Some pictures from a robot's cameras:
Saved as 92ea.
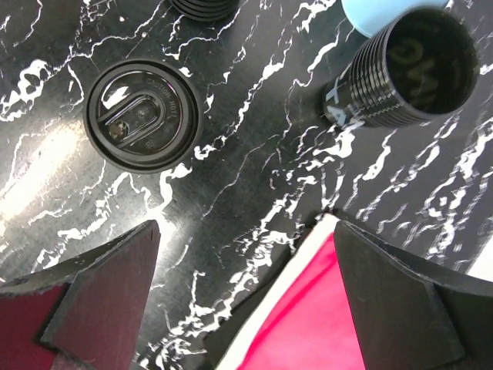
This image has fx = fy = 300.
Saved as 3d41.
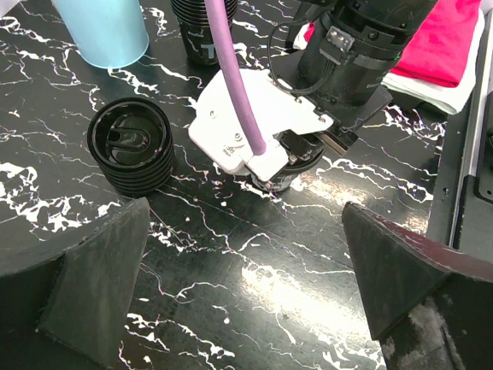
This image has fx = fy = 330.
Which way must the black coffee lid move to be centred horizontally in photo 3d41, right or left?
Right.
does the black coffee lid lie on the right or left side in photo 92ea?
Left.
